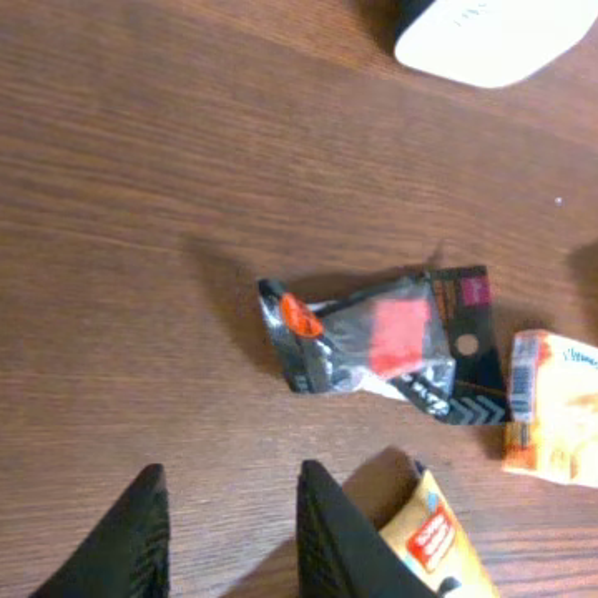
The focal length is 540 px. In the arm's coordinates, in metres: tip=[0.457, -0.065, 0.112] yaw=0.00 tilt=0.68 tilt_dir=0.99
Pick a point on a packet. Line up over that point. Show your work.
Packet: pixel (562, 367)
Going straight down, the gripper lands at: (103, 413)
Offset right in the picture ≈ 0.222 m
Offset up in the picture ≈ 0.018 m
Picture right, in the arm's axes = (cos(yaw), sin(yaw)) = (cos(0.00), sin(0.00)) = (1.000, 0.000)
Picture up, in the arm's axes = (-sin(yaw), cos(yaw)) = (0.000, 1.000)
Move = offset right × picture right + offset up × picture up = 0.222 × (1.000, 0.000) + 0.018 × (0.000, 1.000) = (0.222, 0.018) m
Goal = tip + move = (0.457, -0.065) + (0.222, 0.018) = (0.679, -0.047) m
Length of the move = √(0.222² + 0.018²) = 0.223 m
Lined up before moving (within 0.02 m)? 0.223 ≥ 0.02, so no
